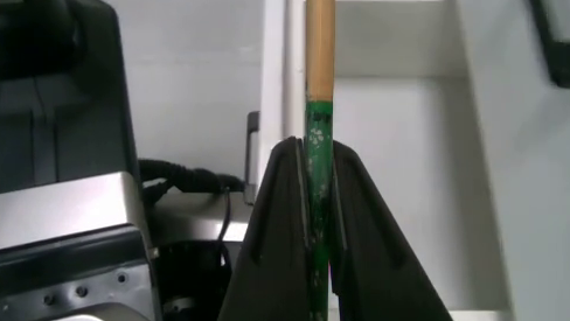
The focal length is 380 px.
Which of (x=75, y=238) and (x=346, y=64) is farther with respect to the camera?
(x=346, y=64)

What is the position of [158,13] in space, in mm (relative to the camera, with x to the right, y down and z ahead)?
(-351, -408, 1050)

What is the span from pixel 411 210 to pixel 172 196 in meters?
0.38

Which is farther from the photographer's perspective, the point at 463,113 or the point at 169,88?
the point at 169,88

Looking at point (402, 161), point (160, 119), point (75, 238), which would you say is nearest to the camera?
point (75, 238)

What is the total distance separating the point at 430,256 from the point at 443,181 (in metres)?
0.09

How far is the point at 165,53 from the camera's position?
1.00m

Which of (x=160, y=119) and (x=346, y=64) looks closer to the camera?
(x=346, y=64)

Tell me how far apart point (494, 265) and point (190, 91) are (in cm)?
76.6

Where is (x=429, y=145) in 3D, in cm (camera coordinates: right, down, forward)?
(17.2, -1.8, 45.3)

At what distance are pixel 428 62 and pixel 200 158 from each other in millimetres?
572

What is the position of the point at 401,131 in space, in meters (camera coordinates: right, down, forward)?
(0.141, -0.035, 0.461)

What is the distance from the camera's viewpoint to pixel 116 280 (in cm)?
33.5

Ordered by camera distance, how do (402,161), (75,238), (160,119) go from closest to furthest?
(75,238) < (402,161) < (160,119)

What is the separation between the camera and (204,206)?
24.48 inches

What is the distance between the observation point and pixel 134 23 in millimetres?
1046

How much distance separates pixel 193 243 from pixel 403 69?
0.40 m

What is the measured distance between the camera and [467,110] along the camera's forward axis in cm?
46.4

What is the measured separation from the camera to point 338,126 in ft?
1.53

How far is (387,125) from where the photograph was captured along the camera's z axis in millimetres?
465

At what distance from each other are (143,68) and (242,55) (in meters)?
0.26

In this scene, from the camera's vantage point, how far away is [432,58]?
0.45m

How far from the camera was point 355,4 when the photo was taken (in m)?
0.38
